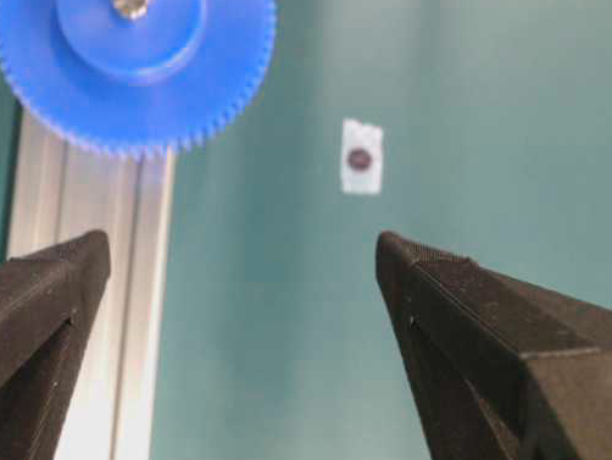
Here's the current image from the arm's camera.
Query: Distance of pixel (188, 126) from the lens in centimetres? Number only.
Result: 26.2
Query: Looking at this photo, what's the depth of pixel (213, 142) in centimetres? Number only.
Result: 32.5
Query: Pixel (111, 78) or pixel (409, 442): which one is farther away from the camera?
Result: pixel (409, 442)
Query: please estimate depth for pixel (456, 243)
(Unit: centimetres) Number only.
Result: 32.9
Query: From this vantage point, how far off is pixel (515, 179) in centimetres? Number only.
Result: 33.8
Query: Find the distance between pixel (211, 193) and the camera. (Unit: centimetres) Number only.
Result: 32.0
